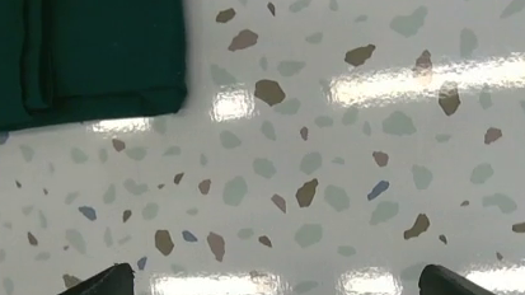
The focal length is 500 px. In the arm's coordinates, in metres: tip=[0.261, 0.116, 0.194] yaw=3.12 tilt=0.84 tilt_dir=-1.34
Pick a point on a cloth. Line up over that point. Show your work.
Cloth: pixel (14, 15)
Where the gripper would land: (356, 226)
Error right in the image ≈ -0.227 m
Error up in the image ≈ 0.142 m
Image right, in the arm's axes = (cos(yaw), sin(yaw)) = (cos(3.12), sin(3.12)) = (-1.000, 0.022)
Image up, in the arm's axes = (-sin(yaw), cos(yaw)) = (-0.022, -1.000)
Move = error right × image right + error up × image up = -0.227 × (-1.000, 0.022) + 0.142 × (-0.022, -1.000) = (0.224, -0.147) m
Target = tip + move = (0.261, 0.116) + (0.224, -0.147) = (0.485, -0.031) m
Distance to move = √(0.224² + (-0.147)²) = 0.268 m
Already lined up (within 0.02 m)? 0.268 ≥ 0.02, so no
